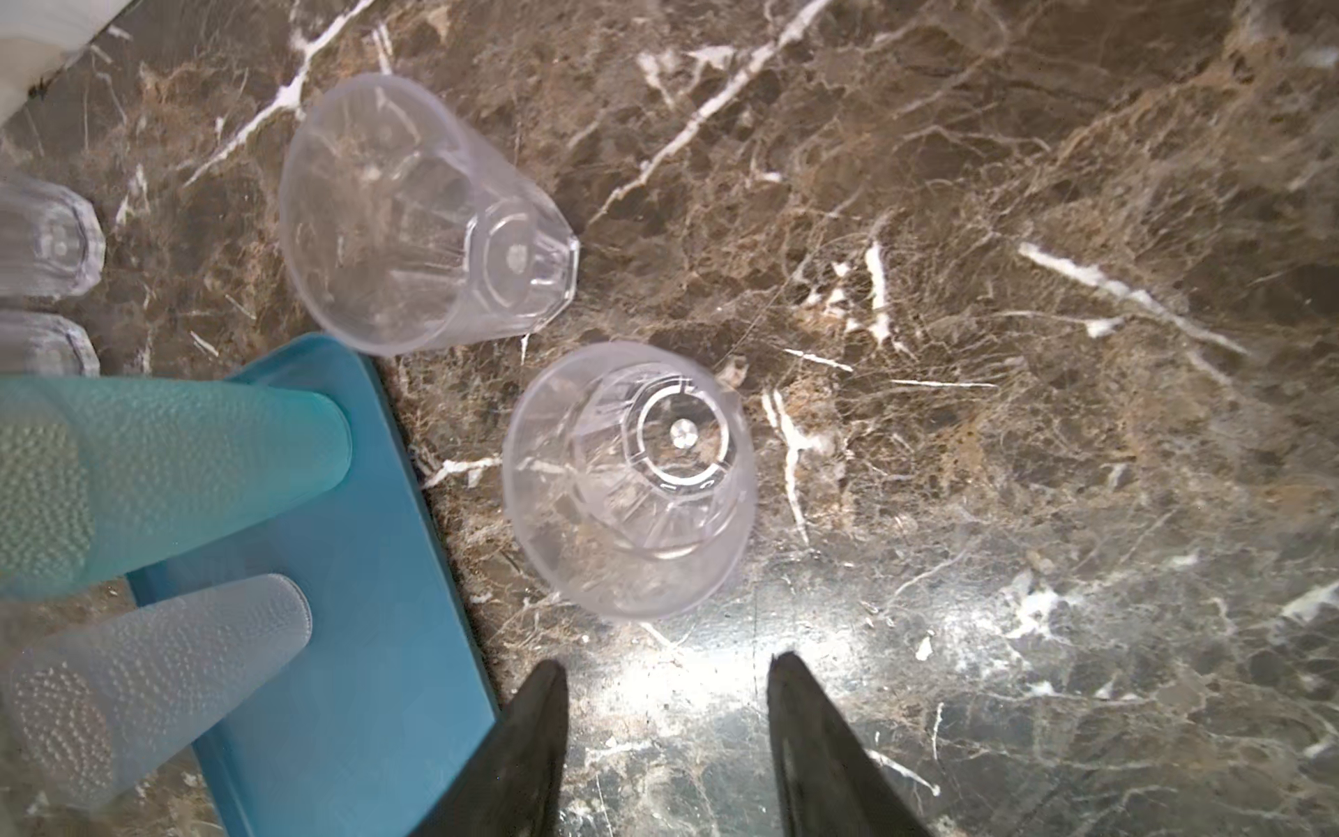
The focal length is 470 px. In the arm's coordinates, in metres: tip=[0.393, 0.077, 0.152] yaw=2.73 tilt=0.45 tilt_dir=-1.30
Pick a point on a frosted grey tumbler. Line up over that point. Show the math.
Frosted grey tumbler: at (118, 690)
Where the gripper would land: (746, 493)
Offset right in the picture ≈ -0.268 m
Offset up in the picture ≈ -0.080 m
Picture right, in the arm's axes = (cos(yaw), sin(yaw)) = (cos(2.73), sin(2.73)) = (-0.916, 0.400)
Picture up, in the arm's axes = (-sin(yaw), cos(yaw)) = (-0.400, -0.916)
Move = offset right * picture right + offset up * picture up = -0.268 * (-0.916, 0.400) + (-0.080) * (-0.400, -0.916) = (0.277, -0.034) m
Goal = tip + move = (0.393, 0.077) + (0.277, -0.034) = (0.670, 0.043) m
Distance to move = sqrt(0.277^2 + (-0.034)^2) = 0.279 m
Lined up to begin with (within 0.02 m)? 0.279 >= 0.02, so no
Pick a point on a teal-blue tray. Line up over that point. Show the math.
Teal-blue tray: at (341, 751)
Where the gripper would land: (746, 493)
Offset right in the picture ≈ -0.266 m
Offset up in the picture ≈ -0.187 m
Picture right, in the arm's axes = (cos(yaw), sin(yaw)) = (cos(2.73), sin(2.73)) = (-0.916, 0.400)
Picture up, in the arm's axes = (-sin(yaw), cos(yaw)) = (-0.400, -0.916)
Move = offset right * picture right + offset up * picture up = -0.266 * (-0.916, 0.400) + (-0.187) * (-0.400, -0.916) = (0.318, 0.065) m
Goal = tip + move = (0.393, 0.077) + (0.318, 0.065) = (0.711, 0.142) m
Distance to move = sqrt(0.318^2 + 0.065^2) = 0.325 m
Lined up to begin with (within 0.02 m)? 0.325 >= 0.02, so no
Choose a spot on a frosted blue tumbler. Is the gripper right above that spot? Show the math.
Frosted blue tumbler: at (141, 466)
Where the gripper would land: (746, 493)
Offset right in the picture ≈ -0.217 m
Offset up in the picture ≈ 0.021 m
Picture right, in the arm's axes = (cos(yaw), sin(yaw)) = (cos(2.73), sin(2.73)) = (-0.916, 0.400)
Picture up, in the arm's axes = (-sin(yaw), cos(yaw)) = (-0.400, -0.916)
Move = offset right * picture right + offset up * picture up = -0.217 * (-0.916, 0.400) + 0.021 * (-0.400, -0.916) = (0.190, -0.106) m
Goal = tip + move = (0.393, 0.077) + (0.190, -0.106) = (0.583, -0.029) m
Distance to move = sqrt(0.190^2 + (-0.106)^2) = 0.218 m
Lined up (within 0.02 m)? 0.218 >= 0.02, so no
